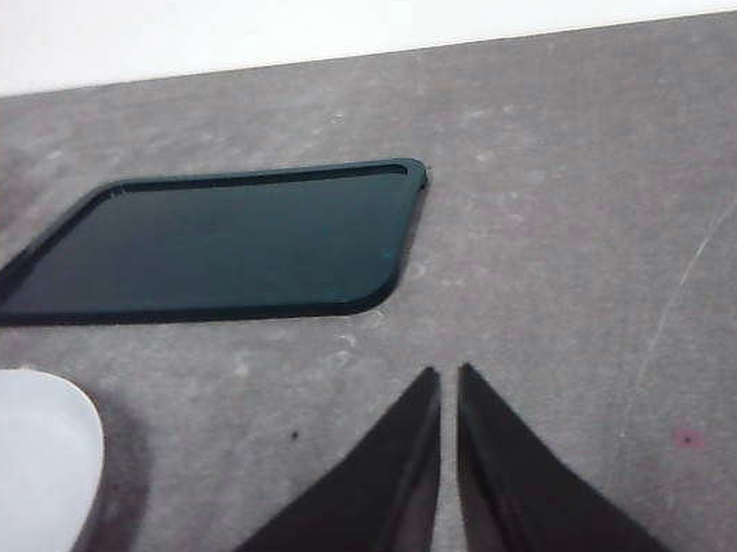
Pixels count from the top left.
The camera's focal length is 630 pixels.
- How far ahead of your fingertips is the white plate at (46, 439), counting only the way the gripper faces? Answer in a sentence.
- Counting only the direction the gripper points, the white plate at (46, 439) is ahead of the jaw tips by 12.9 cm.
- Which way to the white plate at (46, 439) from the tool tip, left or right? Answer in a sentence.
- Relative to the end effector, the white plate at (46, 439) falls on the left.
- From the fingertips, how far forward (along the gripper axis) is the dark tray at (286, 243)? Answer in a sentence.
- The dark tray at (286, 243) lies ahead of the gripper tips, along the gripper axis, by 25.9 cm.
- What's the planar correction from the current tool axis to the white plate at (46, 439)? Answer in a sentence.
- To line the gripper up with the white plate at (46, 439) in its own frame, it should move 18.0 cm left and 11.7 cm down.
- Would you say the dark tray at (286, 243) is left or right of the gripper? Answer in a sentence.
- To center on the dark tray at (286, 243), the arm must translate left.
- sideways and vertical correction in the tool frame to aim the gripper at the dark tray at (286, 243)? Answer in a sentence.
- The in-plane displacement from the gripper axis to the dark tray at (286, 243) amounts to 9.9 cm left and 7.4 cm down.
